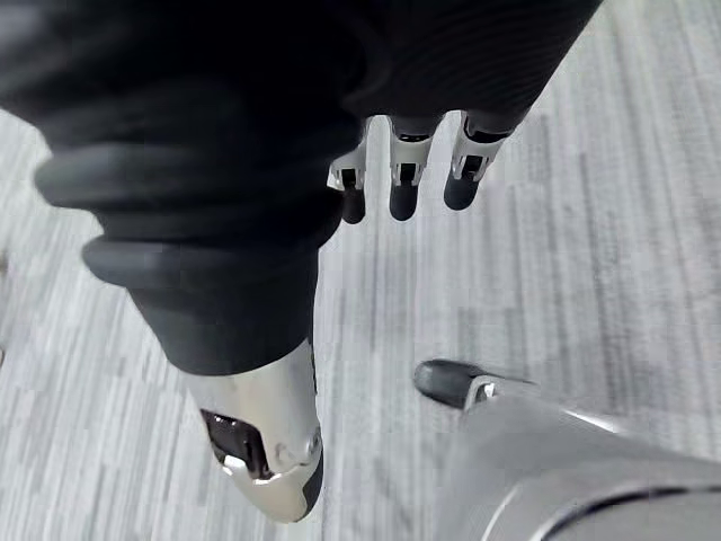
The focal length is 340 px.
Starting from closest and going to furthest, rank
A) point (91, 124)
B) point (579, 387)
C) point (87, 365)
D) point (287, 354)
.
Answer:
point (91, 124) → point (287, 354) → point (579, 387) → point (87, 365)

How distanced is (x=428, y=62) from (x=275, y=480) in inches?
3.86

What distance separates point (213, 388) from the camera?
71 millimetres

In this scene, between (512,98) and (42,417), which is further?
(42,417)

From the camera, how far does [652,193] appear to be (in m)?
0.54

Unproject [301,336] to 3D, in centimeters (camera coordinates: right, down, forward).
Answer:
(-1.1, 1.2, 7.5)

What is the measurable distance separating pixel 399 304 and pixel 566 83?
20.72 inches

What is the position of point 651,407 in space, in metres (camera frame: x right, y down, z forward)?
(0.429, 0.177, 0.482)

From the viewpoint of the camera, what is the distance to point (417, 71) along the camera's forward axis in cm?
6.3

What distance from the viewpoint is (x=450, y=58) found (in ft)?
0.20

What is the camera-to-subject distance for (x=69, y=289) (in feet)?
3.77

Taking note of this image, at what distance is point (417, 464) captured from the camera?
1.806 ft

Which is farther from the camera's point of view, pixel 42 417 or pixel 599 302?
pixel 42 417

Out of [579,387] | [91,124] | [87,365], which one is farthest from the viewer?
[87,365]

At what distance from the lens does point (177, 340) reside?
2.62 inches

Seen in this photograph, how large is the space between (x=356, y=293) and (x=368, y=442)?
272 mm

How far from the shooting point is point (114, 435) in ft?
2.64

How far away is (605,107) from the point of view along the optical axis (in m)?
0.60

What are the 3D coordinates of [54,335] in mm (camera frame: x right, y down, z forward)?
(-1036, 179, 1180)

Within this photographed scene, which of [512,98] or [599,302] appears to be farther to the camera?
[599,302]

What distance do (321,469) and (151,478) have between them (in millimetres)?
812

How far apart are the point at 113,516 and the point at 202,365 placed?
3.174ft

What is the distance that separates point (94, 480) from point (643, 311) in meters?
1.17
